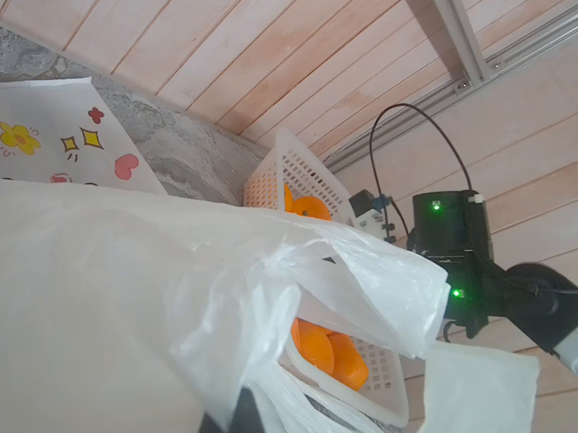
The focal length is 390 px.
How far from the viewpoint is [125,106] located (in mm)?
464

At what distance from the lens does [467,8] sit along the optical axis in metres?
0.639

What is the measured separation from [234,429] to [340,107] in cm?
72.8

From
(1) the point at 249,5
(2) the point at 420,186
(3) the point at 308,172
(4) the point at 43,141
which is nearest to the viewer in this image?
(4) the point at 43,141

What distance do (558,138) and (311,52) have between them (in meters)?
0.452

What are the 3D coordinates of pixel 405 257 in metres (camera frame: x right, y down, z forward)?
(0.049, 0.016, 0.178)

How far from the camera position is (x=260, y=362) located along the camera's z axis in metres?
0.110

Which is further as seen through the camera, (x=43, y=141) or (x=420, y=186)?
(x=420, y=186)

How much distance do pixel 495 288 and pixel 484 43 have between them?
19.83 inches

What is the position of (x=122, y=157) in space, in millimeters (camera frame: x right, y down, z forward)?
(-193, -64, 419)

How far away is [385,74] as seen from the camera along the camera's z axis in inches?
28.24

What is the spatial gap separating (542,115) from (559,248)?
21.8cm

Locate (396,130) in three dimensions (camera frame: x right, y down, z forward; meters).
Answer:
(0.220, -0.171, 0.844)

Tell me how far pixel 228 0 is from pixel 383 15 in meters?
0.253

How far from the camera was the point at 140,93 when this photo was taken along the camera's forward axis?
496 millimetres

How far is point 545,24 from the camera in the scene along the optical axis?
71.9 cm

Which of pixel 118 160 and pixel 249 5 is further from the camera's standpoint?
pixel 249 5

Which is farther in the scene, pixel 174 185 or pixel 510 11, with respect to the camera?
pixel 510 11

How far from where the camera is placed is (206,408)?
0.288 feet

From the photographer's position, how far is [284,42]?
0.567m

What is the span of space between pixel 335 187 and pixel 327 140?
0.600 ft

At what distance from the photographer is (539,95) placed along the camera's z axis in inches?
29.23

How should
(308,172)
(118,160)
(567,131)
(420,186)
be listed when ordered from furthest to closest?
(420,186) → (567,131) → (308,172) → (118,160)
